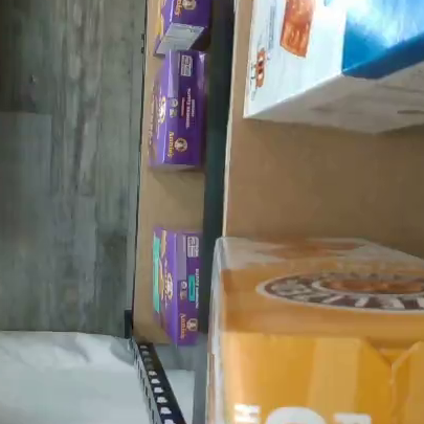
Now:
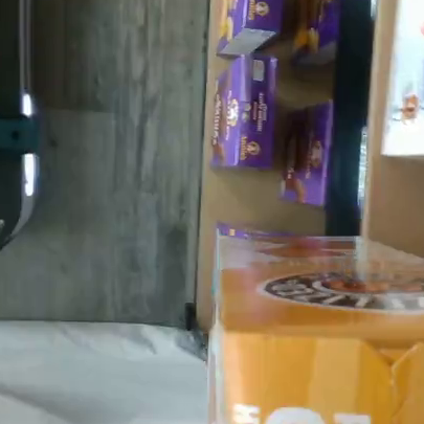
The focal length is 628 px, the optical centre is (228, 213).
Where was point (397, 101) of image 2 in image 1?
[253, 57]
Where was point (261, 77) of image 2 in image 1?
[189, 73]
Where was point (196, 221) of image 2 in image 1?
[136, 226]
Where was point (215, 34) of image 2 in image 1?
[151, 34]
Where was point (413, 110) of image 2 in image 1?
[262, 64]
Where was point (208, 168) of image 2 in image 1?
[147, 170]
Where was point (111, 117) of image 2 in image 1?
[48, 119]
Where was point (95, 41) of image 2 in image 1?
[31, 41]
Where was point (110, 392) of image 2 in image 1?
[42, 403]
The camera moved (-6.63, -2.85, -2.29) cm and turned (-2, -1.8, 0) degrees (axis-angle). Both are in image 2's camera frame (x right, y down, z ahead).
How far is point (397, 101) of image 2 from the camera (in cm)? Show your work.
Same point in image 1: (253, 57)
Lens distortion: small
With the camera's turn undone = (253, 57) rotated by (2, 1.8, 0) degrees = (273, 33)
Parallax in x = 273 − 397 = -124 px
Pixels from centre = 273 − 228 = 45 px
Depth = (focal length × move right − pixels from centre × move ahead) / parallax = (628 × (-6.63) − 45 × (-2.29)) / (-124) = (-4163.64 − (-103.05)) / (-124) = -4060.59 / (-124) = 32.7 cm
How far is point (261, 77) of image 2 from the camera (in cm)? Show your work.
Same point in image 1: (189, 73)
Lens distortion: small
With the camera's turn undone = (189, 73) rotated by (2, 1.8, 0) degrees = (209, 50)
Parallax in x = 209 − 261 = -52 px
Pixels from centre = 209 − 228 = -19 px
Depth = (focal length × move right − pixels from centre × move ahead) / parallax = (628 × (-6.63) − (-19) × (-2.29)) / (-52) = (-4163.64 − 43.51) / (-52) = -4207.15 / (-52) = 80.9 cm
